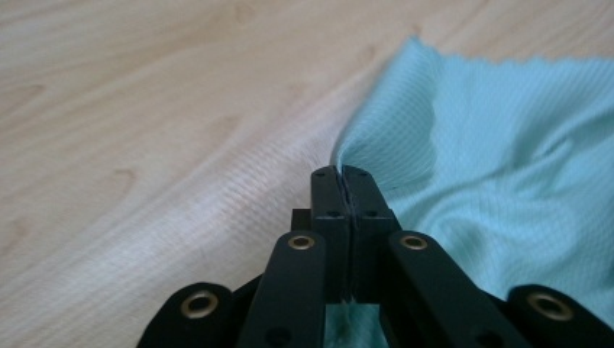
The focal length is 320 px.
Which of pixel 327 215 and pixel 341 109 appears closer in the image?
pixel 327 215

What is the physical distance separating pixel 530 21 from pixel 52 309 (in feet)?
0.910

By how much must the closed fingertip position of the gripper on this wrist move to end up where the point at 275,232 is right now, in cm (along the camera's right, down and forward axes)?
(-2.2, 1.6, 1.4)

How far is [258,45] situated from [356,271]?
5.19 inches

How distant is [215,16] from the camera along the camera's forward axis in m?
0.172

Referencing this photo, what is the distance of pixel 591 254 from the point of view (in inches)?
4.46

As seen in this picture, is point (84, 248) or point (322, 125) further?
point (322, 125)

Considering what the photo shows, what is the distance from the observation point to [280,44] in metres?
0.167

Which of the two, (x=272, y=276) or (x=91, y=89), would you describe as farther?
(x=91, y=89)

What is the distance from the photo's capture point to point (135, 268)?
11.8cm

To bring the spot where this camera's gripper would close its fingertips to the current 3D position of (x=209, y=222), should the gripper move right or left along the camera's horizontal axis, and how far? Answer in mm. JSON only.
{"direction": "left", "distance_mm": 49}

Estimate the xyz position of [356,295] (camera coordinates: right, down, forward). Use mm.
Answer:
(13, 31, 81)

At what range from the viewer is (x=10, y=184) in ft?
0.417

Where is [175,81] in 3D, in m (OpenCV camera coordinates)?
(-0.064, -0.045, 0.153)

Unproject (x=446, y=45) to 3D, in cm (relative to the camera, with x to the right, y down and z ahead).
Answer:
(7.8, -7.2, 17.6)

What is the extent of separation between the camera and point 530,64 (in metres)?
0.170

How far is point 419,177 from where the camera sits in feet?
0.430

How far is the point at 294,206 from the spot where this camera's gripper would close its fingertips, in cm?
2.4

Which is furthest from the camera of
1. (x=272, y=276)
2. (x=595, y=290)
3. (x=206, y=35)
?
(x=206, y=35)

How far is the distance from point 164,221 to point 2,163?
0.243 ft

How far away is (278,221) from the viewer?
0.129 meters

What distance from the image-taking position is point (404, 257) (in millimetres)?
68

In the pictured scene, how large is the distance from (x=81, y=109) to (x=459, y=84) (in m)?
0.185

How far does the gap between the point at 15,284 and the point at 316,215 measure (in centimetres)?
11.6

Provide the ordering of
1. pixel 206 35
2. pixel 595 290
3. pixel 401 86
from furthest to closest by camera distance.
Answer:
1. pixel 206 35
2. pixel 401 86
3. pixel 595 290

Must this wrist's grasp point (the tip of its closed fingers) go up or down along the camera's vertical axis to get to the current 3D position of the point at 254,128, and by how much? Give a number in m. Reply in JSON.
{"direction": "up", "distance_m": 0.029}

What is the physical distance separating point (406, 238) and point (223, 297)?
0.043 meters
